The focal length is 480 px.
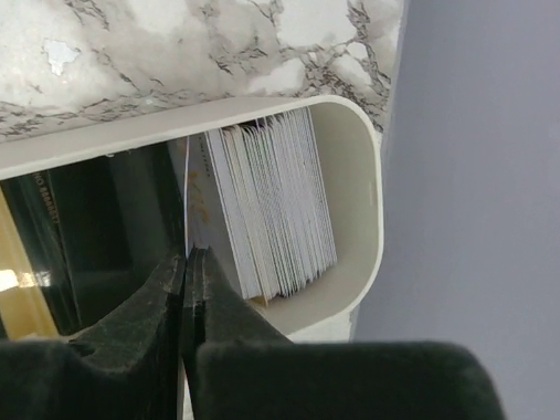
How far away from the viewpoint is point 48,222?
0.204 metres

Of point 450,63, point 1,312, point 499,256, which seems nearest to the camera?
point 1,312

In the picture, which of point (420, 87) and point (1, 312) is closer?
point (1, 312)

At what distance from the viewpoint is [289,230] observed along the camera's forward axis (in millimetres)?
231

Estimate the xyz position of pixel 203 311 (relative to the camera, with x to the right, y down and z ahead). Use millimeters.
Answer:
(-15, 19, 90)

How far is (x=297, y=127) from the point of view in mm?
220

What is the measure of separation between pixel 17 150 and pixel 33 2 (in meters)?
0.069

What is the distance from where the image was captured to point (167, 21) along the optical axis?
23.1cm

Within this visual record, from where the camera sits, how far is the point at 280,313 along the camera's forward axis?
8.95 inches

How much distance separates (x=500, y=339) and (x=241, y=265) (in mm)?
190

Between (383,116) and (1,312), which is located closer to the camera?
(1,312)

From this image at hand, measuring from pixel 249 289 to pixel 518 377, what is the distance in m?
0.188

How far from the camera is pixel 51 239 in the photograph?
20.6cm

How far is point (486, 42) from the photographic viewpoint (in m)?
0.319

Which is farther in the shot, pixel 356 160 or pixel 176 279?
pixel 356 160

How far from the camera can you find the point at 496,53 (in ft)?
1.034

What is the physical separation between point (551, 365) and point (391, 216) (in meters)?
0.136

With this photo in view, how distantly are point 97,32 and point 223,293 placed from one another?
0.547 feet

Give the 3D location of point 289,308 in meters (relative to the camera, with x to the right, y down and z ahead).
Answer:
(0.004, 0.046, 0.229)

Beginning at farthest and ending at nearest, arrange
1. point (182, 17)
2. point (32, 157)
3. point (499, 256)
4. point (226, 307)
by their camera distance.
point (499, 256) → point (182, 17) → point (32, 157) → point (226, 307)

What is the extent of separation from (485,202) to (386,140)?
0.257 feet

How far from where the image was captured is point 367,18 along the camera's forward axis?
306mm

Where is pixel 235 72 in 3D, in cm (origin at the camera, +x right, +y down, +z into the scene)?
(-2.5, -7.6, 26.0)
